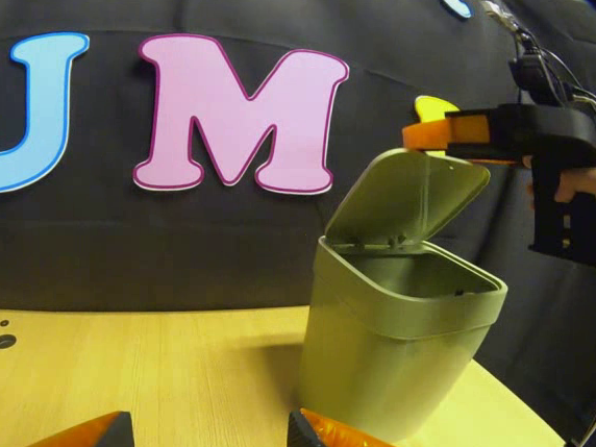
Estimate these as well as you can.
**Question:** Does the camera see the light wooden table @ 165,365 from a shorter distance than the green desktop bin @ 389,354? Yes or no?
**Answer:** no

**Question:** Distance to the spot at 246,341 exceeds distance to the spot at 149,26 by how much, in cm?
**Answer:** around 18.6cm

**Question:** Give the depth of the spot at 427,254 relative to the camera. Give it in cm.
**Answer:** around 48.9cm

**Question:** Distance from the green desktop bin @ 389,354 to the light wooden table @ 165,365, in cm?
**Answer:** around 37.6cm

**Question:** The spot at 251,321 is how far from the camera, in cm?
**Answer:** around 66.5cm

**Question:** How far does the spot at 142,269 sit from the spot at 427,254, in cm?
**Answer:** around 49.1cm

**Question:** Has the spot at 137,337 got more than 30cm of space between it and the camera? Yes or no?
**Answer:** yes

